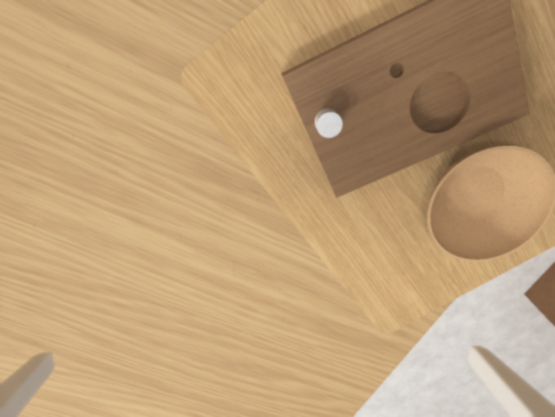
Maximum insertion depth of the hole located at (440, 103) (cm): 1
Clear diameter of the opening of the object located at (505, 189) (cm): 11
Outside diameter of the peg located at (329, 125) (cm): 2
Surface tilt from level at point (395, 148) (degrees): 0
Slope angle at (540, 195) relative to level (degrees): 57
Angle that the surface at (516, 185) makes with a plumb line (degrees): 54
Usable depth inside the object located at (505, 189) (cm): 3
